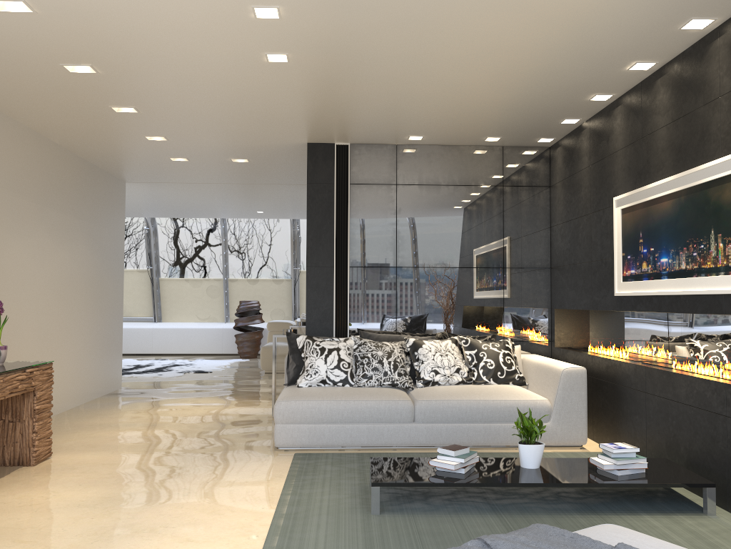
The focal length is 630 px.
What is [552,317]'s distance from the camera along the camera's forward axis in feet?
21.9

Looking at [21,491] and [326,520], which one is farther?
[21,491]

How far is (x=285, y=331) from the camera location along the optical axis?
6736 mm

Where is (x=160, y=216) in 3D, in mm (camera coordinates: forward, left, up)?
(12601, 4085, 1158)

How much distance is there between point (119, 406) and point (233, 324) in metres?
6.95

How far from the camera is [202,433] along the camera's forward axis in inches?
231

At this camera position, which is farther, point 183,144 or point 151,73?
point 183,144

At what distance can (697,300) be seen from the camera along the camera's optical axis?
4.03m

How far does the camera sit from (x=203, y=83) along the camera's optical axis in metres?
4.88

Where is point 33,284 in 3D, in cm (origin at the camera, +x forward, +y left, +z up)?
(626, 328, -10)

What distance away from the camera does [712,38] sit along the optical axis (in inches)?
153

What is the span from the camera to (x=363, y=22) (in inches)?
150

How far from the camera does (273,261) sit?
47.1 ft

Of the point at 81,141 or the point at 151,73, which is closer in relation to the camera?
the point at 151,73

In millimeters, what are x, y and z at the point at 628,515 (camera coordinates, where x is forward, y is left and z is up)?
(3624, -1506, -1379)

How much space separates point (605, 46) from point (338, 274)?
3.46 meters

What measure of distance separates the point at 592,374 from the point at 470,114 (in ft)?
8.40

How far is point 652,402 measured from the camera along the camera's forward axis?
4.58m

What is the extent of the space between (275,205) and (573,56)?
7.44 m

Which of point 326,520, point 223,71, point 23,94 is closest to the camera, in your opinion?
point 326,520

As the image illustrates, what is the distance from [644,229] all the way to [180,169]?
18.5 ft

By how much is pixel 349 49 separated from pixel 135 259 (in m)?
11.2

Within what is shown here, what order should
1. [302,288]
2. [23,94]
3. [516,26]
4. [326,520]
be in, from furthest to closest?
[302,288]
[23,94]
[516,26]
[326,520]
